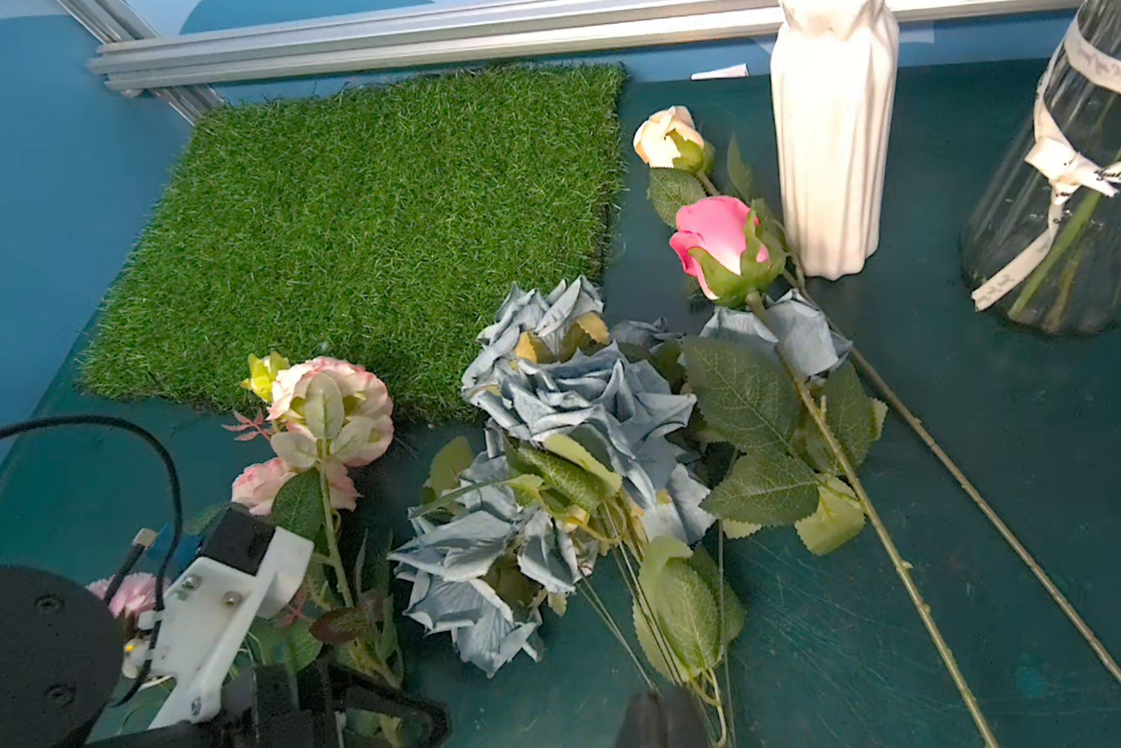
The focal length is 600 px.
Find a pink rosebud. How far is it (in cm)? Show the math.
Position in the image: (715, 218)
Edges: (673, 235), (744, 253)
Span in the image = sqrt((744 - 673)^2 + (253 - 235)^2) = 73 px
True span ≈ 4.1 cm
Depth = focal length * true span / span in the image = 600 * 4.1 / 73 = 33.7 cm
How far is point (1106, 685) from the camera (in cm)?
27.5
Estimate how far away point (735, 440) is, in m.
0.29
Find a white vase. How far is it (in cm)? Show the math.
Position in the image: (834, 55)
Edges: (774, 100), (892, 102)
Span in the image = sqrt((892 - 774)^2 + (102 - 100)^2) = 118 px
True span ≈ 5.5 cm
Depth = focal length * true span / span in the image = 600 * 5.5 / 118 = 28.0 cm
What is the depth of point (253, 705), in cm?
22.4
